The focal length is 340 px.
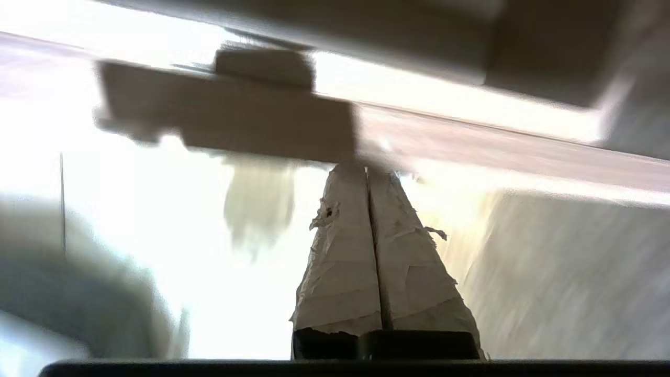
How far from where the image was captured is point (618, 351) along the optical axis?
310mm

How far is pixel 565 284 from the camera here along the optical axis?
0.37 metres

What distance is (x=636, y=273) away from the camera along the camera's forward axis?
300 mm

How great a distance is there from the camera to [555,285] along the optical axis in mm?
380

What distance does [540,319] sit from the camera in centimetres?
39.2

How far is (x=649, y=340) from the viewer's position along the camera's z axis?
28.8cm

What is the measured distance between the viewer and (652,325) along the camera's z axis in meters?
0.29

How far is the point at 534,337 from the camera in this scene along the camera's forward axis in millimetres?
401

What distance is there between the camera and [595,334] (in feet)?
1.09
